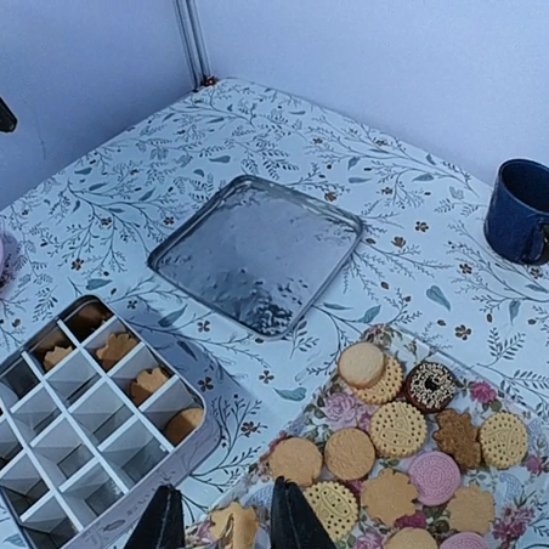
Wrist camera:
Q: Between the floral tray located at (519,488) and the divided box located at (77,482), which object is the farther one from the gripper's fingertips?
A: floral tray
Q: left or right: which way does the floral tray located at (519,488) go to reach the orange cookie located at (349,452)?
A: left
